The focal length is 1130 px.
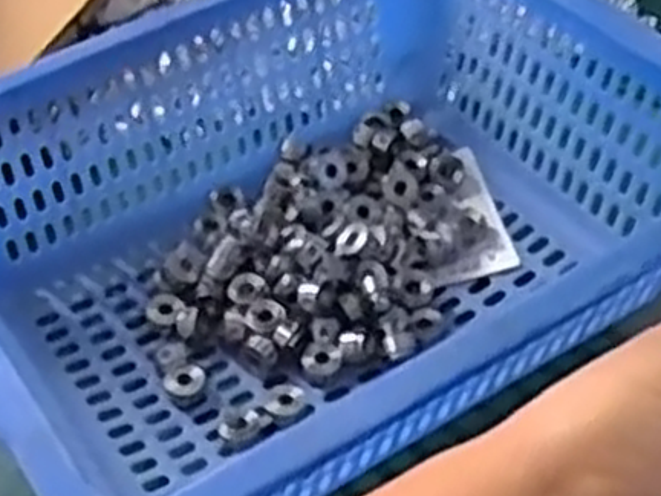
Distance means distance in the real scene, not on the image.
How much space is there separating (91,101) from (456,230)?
0.682 ft

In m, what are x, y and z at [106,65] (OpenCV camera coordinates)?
(-0.116, -0.094, 0.576)

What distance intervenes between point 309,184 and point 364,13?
0.110 m

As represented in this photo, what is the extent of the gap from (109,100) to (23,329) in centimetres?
12.8

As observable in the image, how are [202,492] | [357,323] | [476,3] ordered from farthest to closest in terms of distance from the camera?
[476,3]
[357,323]
[202,492]

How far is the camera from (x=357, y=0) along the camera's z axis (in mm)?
647

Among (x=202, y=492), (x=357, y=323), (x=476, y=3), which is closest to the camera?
(x=202, y=492)

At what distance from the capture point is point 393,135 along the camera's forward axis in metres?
0.650

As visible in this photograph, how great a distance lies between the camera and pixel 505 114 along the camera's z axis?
649 millimetres

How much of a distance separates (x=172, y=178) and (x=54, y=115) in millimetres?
80

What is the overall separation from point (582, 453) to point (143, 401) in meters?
0.277

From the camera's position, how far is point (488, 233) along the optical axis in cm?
62.6

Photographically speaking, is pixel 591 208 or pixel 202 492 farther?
pixel 591 208

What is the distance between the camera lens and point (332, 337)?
1.874ft

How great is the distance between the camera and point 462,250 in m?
0.614

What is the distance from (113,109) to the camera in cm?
59.0

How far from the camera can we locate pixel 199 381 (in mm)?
558

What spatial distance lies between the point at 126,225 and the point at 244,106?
9.3cm

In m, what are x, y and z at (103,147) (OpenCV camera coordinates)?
(-0.121, -0.054, 0.596)

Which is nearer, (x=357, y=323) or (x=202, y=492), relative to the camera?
(x=202, y=492)

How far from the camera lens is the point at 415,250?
0.606 meters

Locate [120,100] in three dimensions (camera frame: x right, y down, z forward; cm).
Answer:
(-11.1, -7.8, 58.9)
